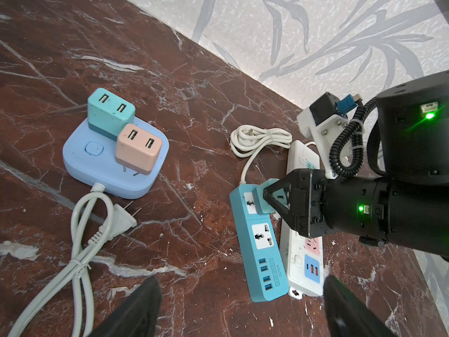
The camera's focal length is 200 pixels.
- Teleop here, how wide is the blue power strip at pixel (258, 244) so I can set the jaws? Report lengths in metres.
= 0.056
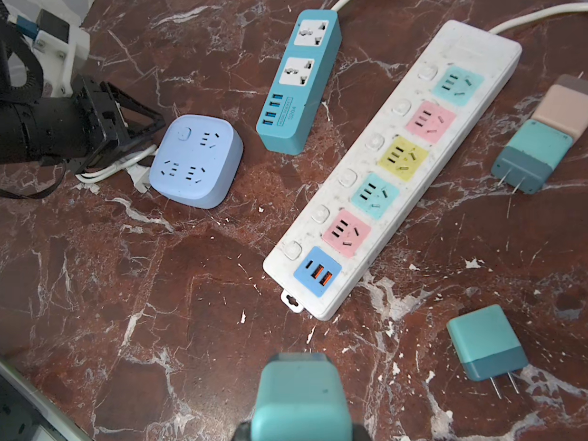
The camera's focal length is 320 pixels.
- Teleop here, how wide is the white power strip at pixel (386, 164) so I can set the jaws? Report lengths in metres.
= 0.079
